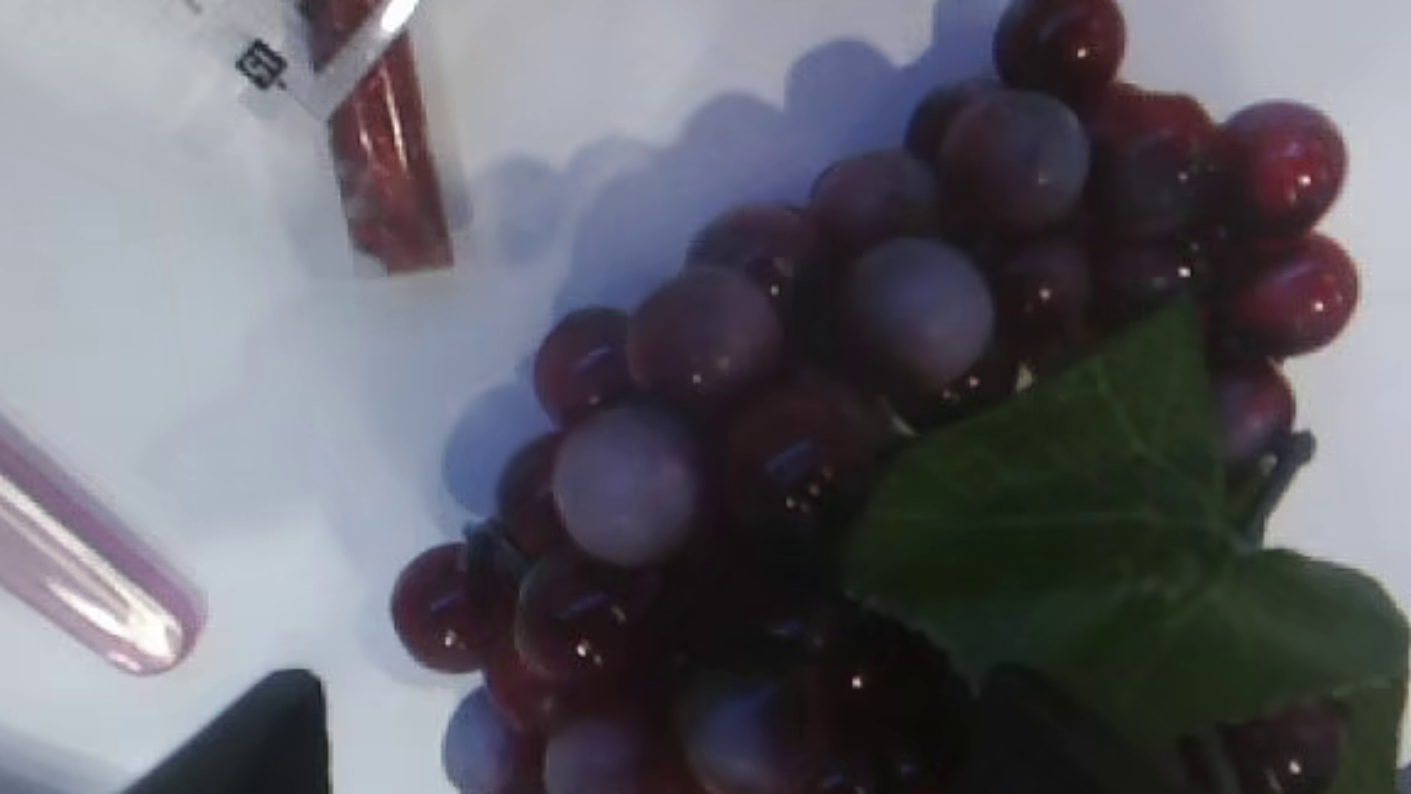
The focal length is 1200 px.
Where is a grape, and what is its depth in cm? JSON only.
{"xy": [630, 471], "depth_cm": 13.1}
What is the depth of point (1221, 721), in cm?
12.9
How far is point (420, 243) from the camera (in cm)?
17.1
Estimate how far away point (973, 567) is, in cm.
13.8
